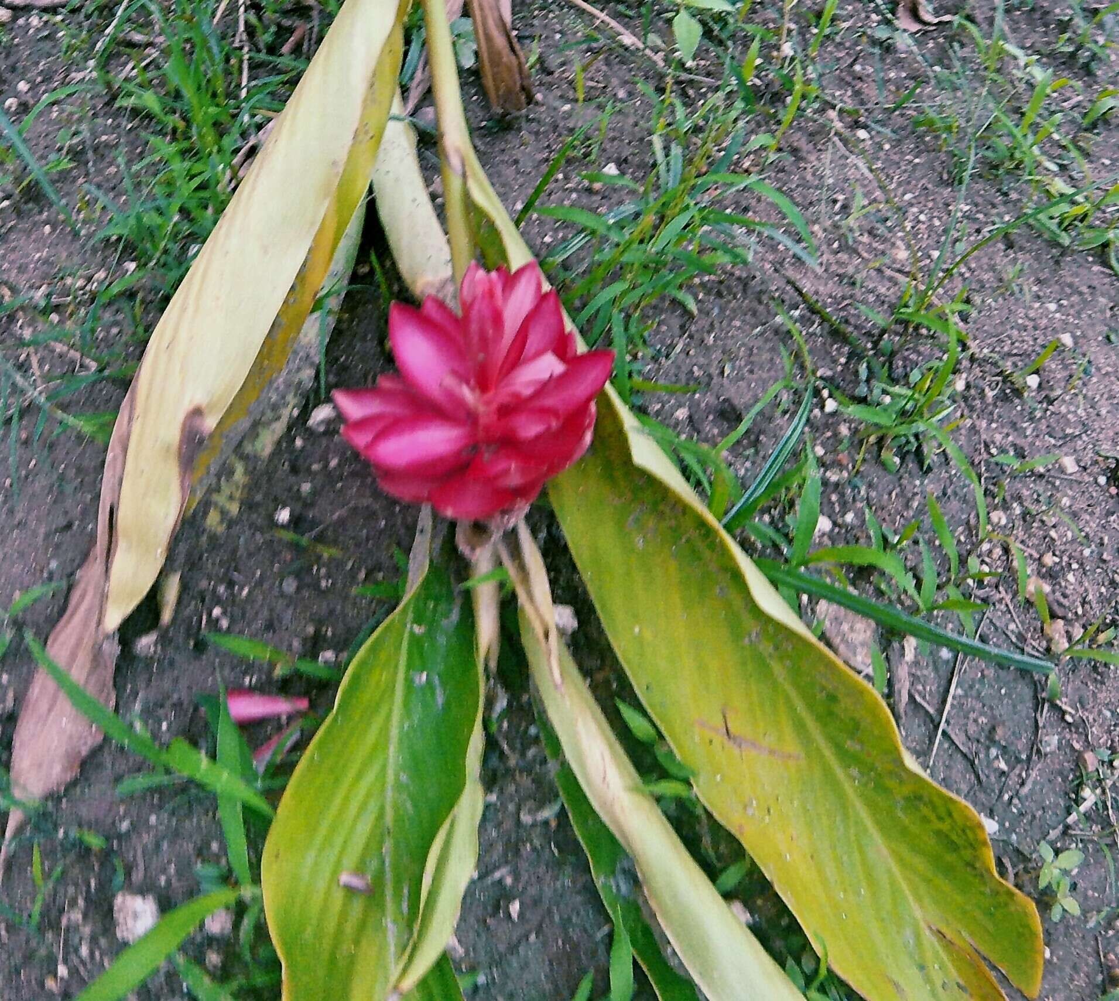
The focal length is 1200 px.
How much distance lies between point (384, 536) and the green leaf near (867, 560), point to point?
162 mm
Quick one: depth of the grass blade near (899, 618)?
368 mm
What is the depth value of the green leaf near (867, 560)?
394 mm
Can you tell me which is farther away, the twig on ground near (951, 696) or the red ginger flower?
the twig on ground
